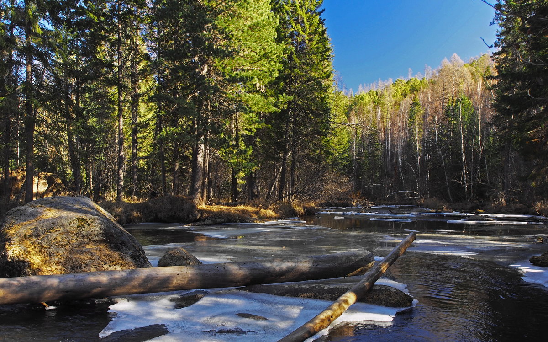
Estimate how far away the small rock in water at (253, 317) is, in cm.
398.6
